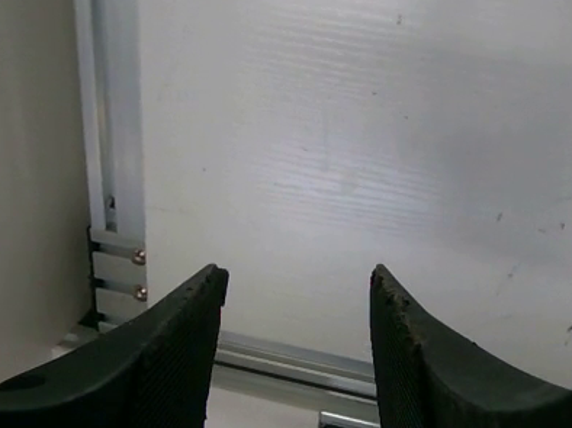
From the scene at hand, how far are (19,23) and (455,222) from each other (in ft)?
0.84

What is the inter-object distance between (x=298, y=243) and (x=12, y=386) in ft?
0.86

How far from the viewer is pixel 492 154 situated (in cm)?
28.3

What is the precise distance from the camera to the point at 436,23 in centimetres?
26.4

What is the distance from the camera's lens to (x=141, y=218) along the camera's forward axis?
0.37m

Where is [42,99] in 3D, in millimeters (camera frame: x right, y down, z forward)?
(-143, -68, 342)

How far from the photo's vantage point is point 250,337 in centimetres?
37.4

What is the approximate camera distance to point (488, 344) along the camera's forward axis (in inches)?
13.01

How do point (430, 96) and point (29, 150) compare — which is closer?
point (430, 96)

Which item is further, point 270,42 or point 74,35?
point 74,35

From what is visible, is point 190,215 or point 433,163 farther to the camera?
point 190,215

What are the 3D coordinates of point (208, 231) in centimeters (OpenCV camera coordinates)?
(-4.6, 1.0, 34.8)

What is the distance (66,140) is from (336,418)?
25.1 centimetres

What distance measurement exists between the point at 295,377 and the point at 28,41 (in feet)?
0.85

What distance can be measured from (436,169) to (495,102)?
4.5 cm

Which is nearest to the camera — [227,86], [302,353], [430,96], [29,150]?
[430,96]

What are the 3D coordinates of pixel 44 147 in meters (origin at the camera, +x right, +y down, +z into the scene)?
(-0.147, -0.041, 0.353)

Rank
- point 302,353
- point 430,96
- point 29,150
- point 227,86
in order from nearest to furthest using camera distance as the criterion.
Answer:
point 430,96, point 227,86, point 29,150, point 302,353

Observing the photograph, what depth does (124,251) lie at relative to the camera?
1.280 ft

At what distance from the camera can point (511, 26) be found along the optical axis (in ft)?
0.84

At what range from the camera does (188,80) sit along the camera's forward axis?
1.016ft

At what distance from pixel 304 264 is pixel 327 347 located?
61 millimetres

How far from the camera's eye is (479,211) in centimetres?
29.7
